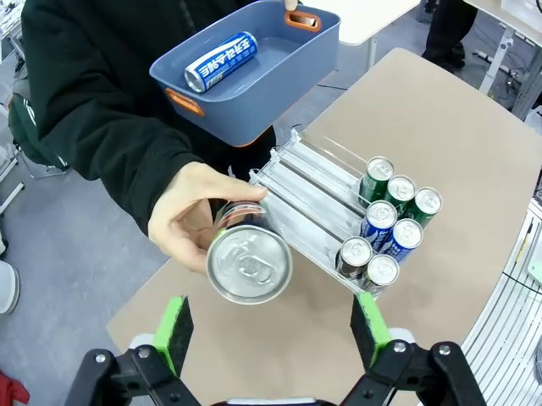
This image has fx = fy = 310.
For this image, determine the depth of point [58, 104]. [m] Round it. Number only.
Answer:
0.36
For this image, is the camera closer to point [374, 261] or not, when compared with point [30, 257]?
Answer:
Yes
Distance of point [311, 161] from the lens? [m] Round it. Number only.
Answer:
0.70
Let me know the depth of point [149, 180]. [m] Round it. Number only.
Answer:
0.29
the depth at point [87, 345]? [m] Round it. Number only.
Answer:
1.41
